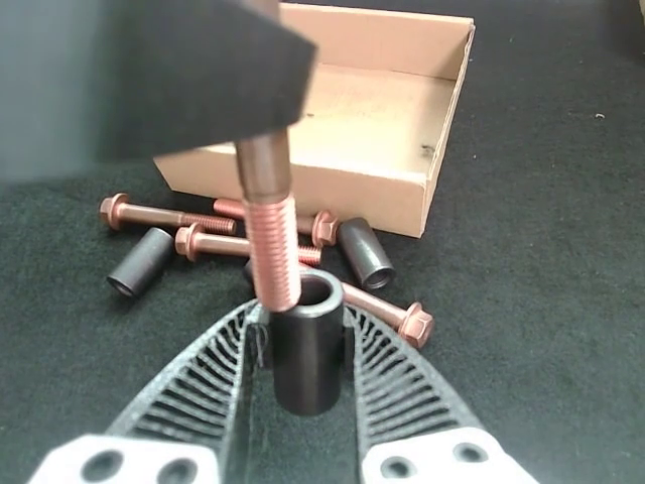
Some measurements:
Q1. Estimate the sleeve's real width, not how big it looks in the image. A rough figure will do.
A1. 2 centimeters

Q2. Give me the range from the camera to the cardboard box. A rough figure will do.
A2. 23 centimeters

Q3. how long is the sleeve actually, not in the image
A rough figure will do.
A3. 4 centimeters

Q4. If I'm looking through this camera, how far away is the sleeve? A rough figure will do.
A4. 12 centimeters

